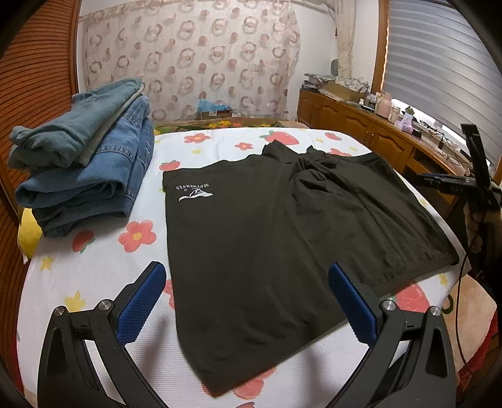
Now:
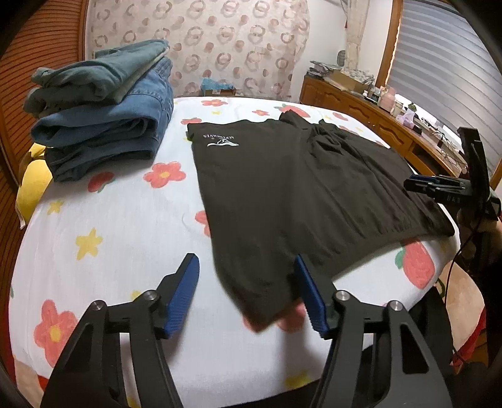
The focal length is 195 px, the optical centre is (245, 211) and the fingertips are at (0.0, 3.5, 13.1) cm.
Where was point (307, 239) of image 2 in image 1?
[267, 312]
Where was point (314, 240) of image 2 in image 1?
[276, 312]
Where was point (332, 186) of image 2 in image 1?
[311, 237]
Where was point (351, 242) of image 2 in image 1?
[323, 308]
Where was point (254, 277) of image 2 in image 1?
[209, 353]
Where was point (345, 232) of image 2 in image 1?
[317, 296]
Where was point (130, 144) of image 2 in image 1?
[103, 206]
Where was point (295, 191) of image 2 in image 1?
[265, 251]
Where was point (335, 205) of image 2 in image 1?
[311, 261]
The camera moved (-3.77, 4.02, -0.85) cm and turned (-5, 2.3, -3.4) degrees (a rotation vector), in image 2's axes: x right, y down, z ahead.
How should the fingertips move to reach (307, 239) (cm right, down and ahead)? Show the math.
In image 1: (267, 312)
Lens distortion: too large to triangulate
Estimated depth ≈ 14.2 cm
Right of the camera ≈ 4.6 cm
Down from the camera ≈ 2.2 cm
From the fingertips = (right, down, depth) - fingertips = (4.6, 2.2, 14.2) - (0.0, 3.5, 13.1) = (4.6, -1.3, 1.1) cm
Between the fingers? maybe
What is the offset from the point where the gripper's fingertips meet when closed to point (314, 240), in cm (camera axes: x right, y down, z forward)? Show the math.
In image 1: (276, 312)
Lens distortion: too large to triangulate
Estimated depth ≈ 14.2 cm
Right of the camera ≈ 5.3 cm
Down from the camera ≈ 2.2 cm
From the fingertips = (right, down, depth) - fingertips = (5.3, 2.2, 14.2) - (0.0, 3.5, 13.1) = (5.3, -1.3, 1.1) cm
Between the fingers? no
